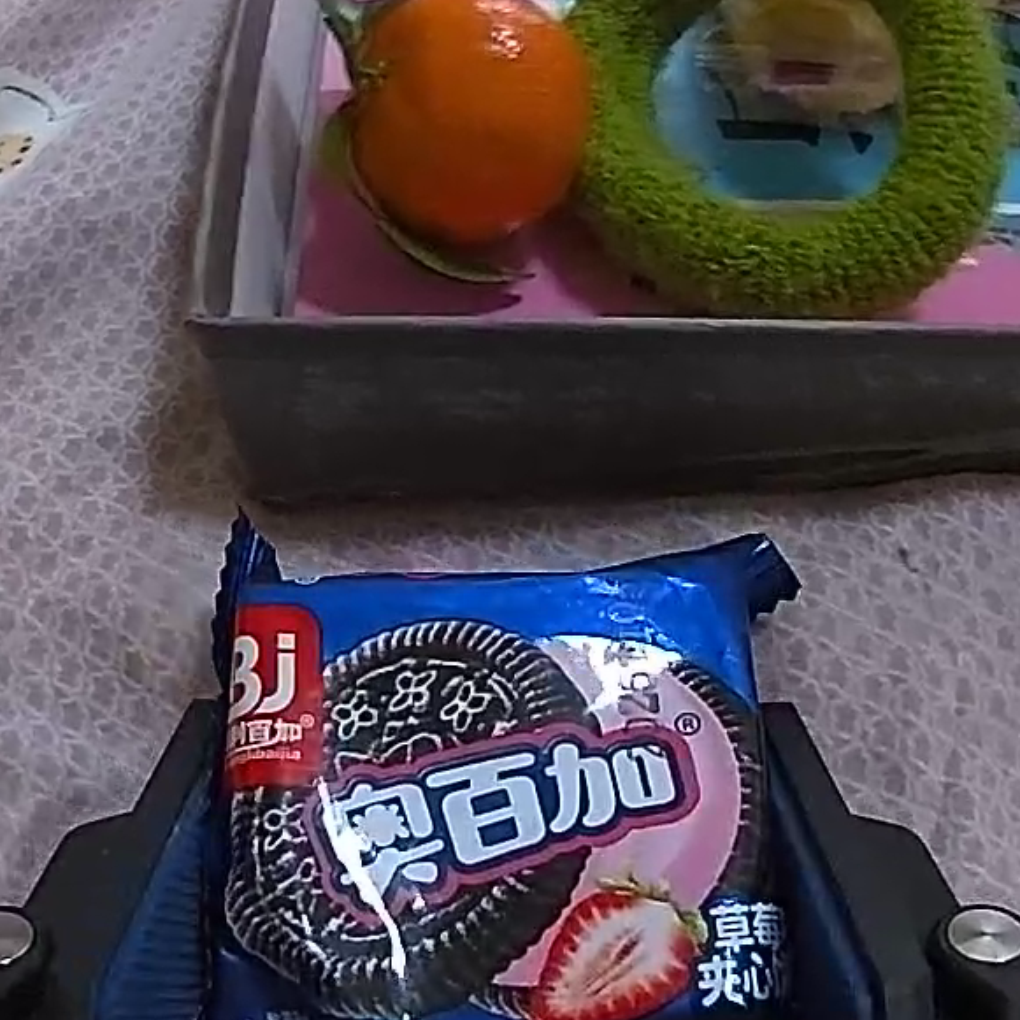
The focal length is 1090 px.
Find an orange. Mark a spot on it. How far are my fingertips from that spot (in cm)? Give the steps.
Where the fingertips would meet: pixel (500, 728), depth ~ 13.1 cm
Orange: pixel (466, 125), depth ~ 14.2 cm
Ahead = object depth - fingertip depth = 14.2 - 13.1 = 1.1 cm
Right of the fingertips ~ -0.5 cm
Down from the fingertips ~ -7.8 cm
Total distance = sqrt(ahead**2 + right**2 + down**2) = sqrt(1.1**2 + (-0.5)**2 + (-7.8)**2) = 7.9 cm
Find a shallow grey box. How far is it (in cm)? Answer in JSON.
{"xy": [339, 409], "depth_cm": 13.0}
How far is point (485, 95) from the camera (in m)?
0.142
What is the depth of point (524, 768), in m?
0.099
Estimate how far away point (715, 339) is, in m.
0.121
